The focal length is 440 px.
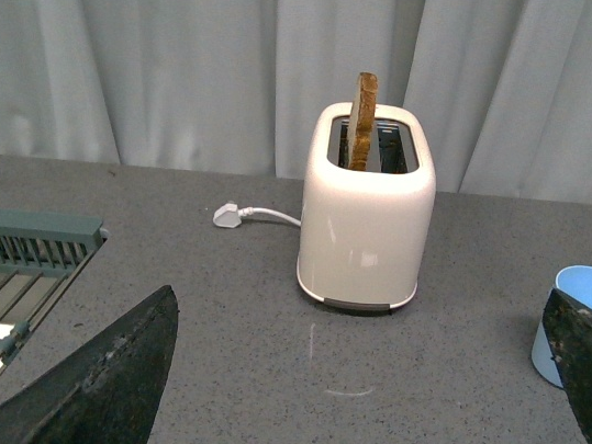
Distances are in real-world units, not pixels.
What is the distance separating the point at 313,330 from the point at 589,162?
52.1 centimetres

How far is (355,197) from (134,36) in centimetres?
45.8

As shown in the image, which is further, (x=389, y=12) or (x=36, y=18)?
(x=36, y=18)

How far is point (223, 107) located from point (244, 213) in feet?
0.626

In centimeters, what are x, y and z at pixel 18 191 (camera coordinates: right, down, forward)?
(-42.5, -4.7, 68.8)

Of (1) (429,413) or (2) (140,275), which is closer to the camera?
(1) (429,413)

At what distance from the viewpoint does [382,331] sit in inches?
18.13

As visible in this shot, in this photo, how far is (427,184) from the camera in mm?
406

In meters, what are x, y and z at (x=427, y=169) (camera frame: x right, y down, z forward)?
(0.127, -0.051, 0.417)

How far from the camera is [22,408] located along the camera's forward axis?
6.5 centimetres

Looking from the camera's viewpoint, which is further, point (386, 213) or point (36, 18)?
point (36, 18)

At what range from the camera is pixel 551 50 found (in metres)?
0.564

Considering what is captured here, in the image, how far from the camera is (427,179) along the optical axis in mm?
408

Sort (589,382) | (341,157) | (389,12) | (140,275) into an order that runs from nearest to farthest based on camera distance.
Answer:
(589,382), (341,157), (140,275), (389,12)

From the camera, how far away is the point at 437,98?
622 millimetres

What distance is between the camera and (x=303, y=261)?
0.473 m

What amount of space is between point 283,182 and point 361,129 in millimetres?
335

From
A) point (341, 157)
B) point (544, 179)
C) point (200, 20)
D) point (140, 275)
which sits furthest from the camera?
point (544, 179)

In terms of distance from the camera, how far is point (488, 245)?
1.957ft

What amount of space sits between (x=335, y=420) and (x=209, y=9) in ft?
1.793

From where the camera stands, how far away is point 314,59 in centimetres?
62.5

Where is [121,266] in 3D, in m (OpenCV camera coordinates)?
(-0.212, 0.055, 0.543)

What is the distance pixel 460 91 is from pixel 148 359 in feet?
2.101
